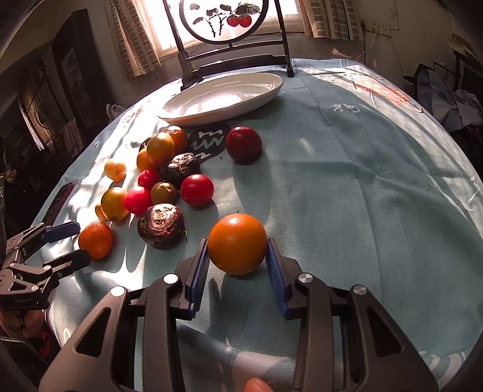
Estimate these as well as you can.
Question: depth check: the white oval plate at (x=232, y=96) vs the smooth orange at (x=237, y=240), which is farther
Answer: the white oval plate

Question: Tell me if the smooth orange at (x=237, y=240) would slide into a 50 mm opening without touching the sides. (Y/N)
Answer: Y

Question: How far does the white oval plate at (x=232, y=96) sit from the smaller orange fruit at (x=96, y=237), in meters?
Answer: 0.36 m

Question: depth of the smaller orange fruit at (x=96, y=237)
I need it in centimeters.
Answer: 14 cm

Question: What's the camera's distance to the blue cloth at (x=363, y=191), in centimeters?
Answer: 14 cm

